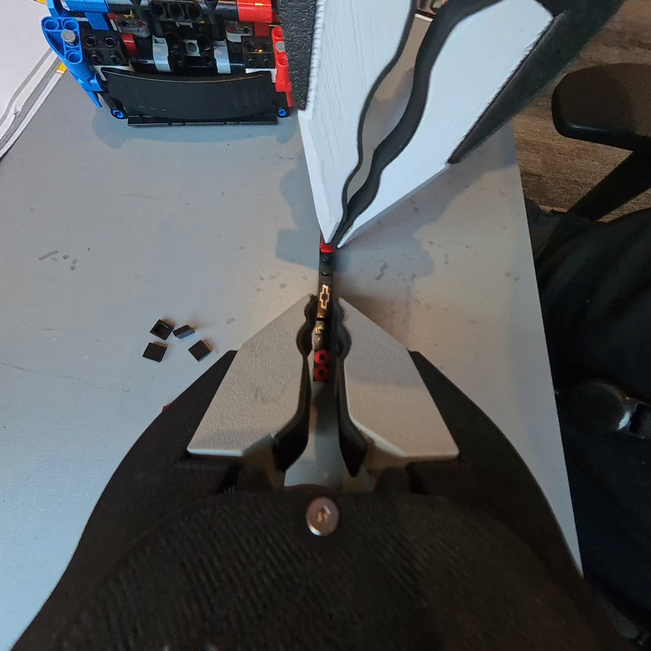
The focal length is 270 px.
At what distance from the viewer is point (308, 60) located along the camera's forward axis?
0.082m

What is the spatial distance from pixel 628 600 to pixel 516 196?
29.9 centimetres

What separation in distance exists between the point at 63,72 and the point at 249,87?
120mm

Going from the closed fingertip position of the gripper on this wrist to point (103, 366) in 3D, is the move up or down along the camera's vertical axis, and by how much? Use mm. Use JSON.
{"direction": "down", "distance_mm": 35}

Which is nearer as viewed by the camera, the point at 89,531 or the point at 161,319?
the point at 89,531

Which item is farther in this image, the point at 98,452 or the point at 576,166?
the point at 576,166

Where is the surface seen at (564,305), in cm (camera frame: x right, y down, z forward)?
(16.8, -1.4, 19.1)

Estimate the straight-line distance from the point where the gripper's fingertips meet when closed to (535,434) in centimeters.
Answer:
14.1

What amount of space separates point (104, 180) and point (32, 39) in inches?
4.19

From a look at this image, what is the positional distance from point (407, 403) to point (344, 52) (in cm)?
10.4

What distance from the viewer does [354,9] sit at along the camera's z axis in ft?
0.240

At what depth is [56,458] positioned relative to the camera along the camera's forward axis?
12.1 centimetres

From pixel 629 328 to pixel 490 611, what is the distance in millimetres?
200

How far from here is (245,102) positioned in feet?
0.525

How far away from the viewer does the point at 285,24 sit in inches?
3.00

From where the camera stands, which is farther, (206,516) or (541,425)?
(541,425)

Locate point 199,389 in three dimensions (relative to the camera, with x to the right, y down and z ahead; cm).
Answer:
(-3.7, 1.9, 8.0)

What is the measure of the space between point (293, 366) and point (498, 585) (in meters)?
0.065

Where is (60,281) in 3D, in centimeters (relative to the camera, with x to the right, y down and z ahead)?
(-13.4, -2.2, 13.8)

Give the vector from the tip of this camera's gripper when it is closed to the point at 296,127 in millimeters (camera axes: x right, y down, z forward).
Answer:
(-19, -116, 29)

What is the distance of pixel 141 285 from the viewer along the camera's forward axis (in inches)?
5.65

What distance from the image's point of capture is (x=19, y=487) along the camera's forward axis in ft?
0.383

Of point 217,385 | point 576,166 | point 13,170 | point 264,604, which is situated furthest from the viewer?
point 576,166

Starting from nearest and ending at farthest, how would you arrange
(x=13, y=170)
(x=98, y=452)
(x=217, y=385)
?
(x=217, y=385) < (x=98, y=452) < (x=13, y=170)

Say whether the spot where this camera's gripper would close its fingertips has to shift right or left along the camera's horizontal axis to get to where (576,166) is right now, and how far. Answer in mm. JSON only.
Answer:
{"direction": "right", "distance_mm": 1073}

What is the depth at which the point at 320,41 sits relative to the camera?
0.258 feet

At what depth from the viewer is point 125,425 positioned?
128 millimetres
